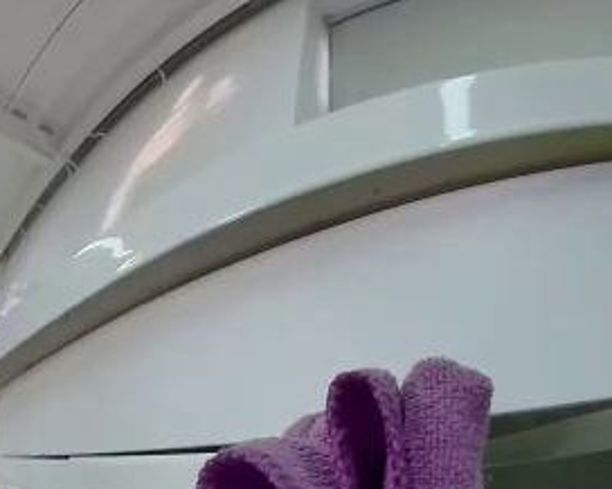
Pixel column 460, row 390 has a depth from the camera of 0.061 meters.
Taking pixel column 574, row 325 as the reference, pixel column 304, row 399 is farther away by 0.041 meters.
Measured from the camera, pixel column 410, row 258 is 0.131 meters away.
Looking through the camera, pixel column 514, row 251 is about 0.109 meters away.
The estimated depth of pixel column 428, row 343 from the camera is 0.110 meters.
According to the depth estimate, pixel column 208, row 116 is 1.545 meters from the camera.
